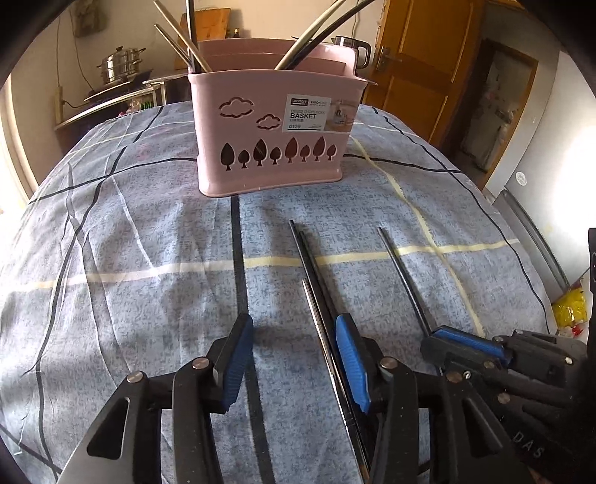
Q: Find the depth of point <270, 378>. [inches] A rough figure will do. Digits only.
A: 4
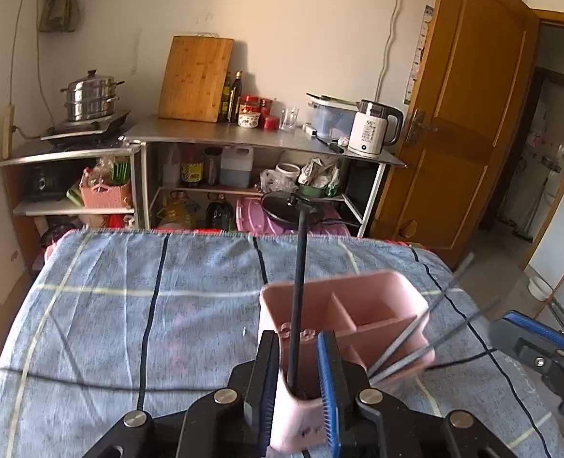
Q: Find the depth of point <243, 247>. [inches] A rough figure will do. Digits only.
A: 20
